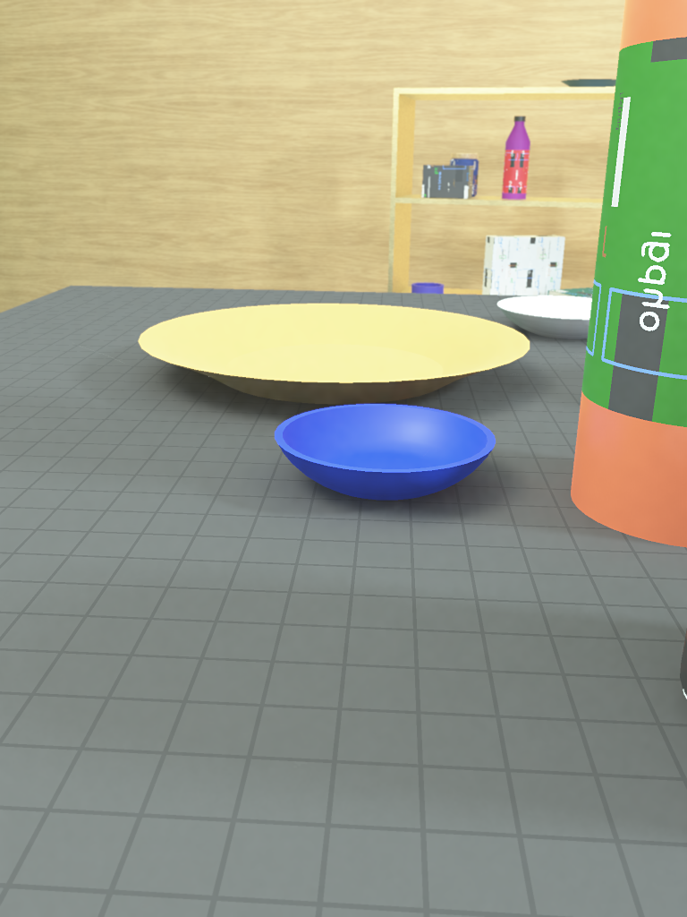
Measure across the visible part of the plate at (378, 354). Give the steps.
Actual size ≈ 19.2 cm
Edge pixels: (150, 354), (524, 354)
Apparent size = 524 - 150 = 374 px
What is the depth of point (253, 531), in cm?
28.0
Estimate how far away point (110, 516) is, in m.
0.291
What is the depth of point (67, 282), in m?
3.356
